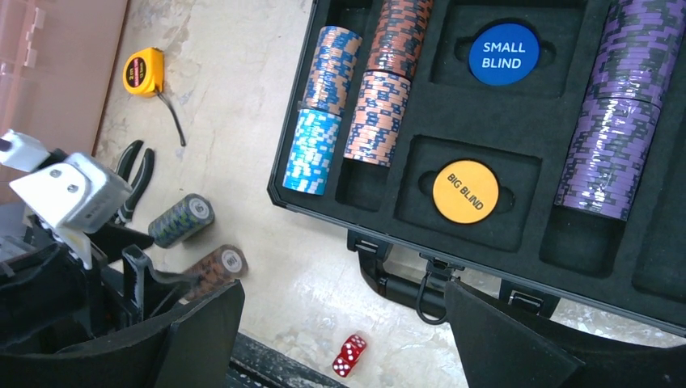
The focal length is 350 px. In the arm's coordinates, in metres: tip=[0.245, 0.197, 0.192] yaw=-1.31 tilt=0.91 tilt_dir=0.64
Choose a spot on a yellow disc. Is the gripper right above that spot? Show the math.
Yellow disc: pixel (465, 185)
Spot straight below the gripper: (419, 260)
Error right in the image ~ 0.034 m
Error up in the image ~ 0.056 m
Image right, in the arm's axes = (cos(yaw), sin(yaw)) = (cos(-1.31), sin(-1.31)) = (0.258, -0.966)
Image up, in the arm's axes = (-sin(yaw), cos(yaw)) = (0.966, 0.258)
Move = error right * image right + error up * image up = 0.034 * (0.258, -0.966) + 0.056 * (0.966, 0.258) = (0.063, -0.018) m
Goal = tip + move = (0.245, 0.197) + (0.063, -0.018) = (0.308, 0.179) m
Distance to move = sqrt(0.063**2 + (-0.018)**2) = 0.066 m
Lined up (within 0.02 m)? 0.066 >= 0.02, so no
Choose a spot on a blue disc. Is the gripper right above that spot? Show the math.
Blue disc: pixel (506, 50)
Spot straight below the gripper: (419, 260)
Error right in the image ~ 0.067 m
Error up in the image ~ 0.155 m
Image right, in the arm's axes = (cos(yaw), sin(yaw)) = (cos(-1.31), sin(-1.31)) = (0.258, -0.966)
Image up, in the arm's axes = (-sin(yaw), cos(yaw)) = (0.966, 0.258)
Move = error right * image right + error up * image up = 0.067 * (0.258, -0.966) + 0.155 * (0.966, 0.258) = (0.167, -0.025) m
Goal = tip + move = (0.245, 0.197) + (0.167, -0.025) = (0.412, 0.172) m
Distance to move = sqrt(0.167**2 + (-0.025)**2) = 0.169 m
Lined up (within 0.02 m)? 0.169 >= 0.02, so no
